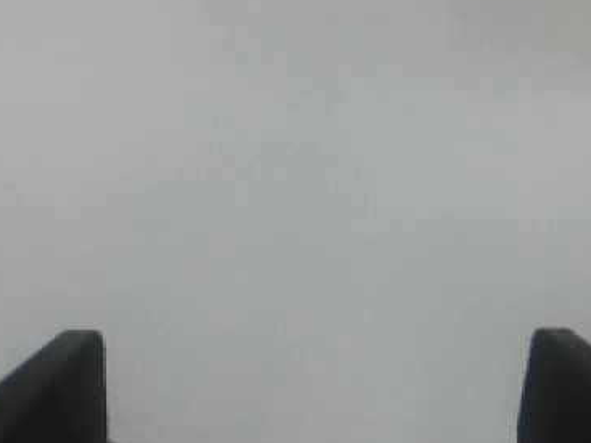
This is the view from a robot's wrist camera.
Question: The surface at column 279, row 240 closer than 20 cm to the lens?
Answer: nope

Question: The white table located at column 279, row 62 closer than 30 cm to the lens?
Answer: nope

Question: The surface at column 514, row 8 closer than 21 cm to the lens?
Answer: nope

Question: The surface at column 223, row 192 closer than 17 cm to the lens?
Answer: nope

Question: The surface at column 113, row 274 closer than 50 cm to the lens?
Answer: yep

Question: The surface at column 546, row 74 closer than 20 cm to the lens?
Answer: nope

